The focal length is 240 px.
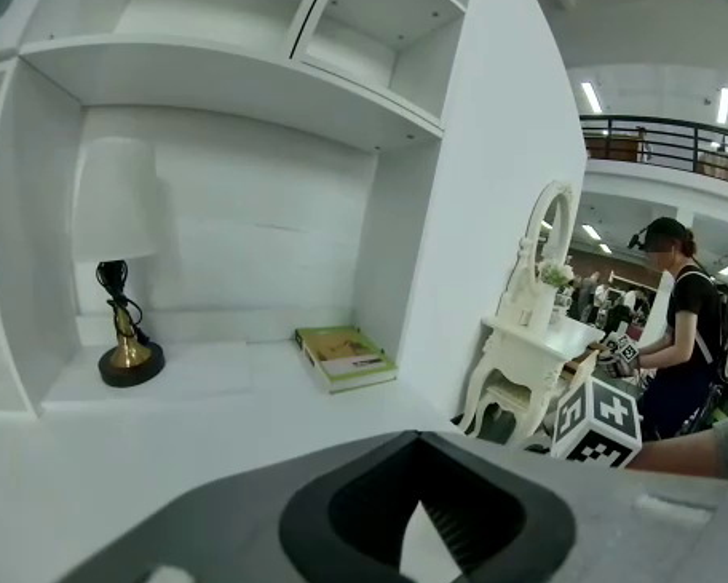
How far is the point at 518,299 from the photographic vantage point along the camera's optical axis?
1116mm

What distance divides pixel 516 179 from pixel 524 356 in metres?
0.81

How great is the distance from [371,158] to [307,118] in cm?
21.5

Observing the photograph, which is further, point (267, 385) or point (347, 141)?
point (347, 141)

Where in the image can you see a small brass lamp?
[123,333]

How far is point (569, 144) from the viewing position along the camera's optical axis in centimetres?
106.7

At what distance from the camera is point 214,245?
51.0 centimetres

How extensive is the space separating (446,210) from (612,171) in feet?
11.33

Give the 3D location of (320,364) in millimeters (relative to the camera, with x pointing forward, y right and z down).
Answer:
(476, -91, 146)

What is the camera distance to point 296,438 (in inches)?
12.79

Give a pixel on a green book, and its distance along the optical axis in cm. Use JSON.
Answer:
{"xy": [342, 356], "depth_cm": 51.9}

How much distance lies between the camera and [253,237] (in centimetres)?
54.5

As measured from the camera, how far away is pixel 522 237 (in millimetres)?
1062

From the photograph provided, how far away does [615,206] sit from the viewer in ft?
7.98

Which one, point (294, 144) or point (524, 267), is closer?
point (294, 144)

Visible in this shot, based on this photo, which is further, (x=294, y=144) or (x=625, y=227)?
(x=625, y=227)

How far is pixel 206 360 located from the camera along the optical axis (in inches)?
18.01

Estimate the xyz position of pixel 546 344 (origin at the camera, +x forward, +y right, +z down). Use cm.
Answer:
(81.4, 76.2, 21.6)

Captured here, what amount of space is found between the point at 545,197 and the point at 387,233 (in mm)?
1087
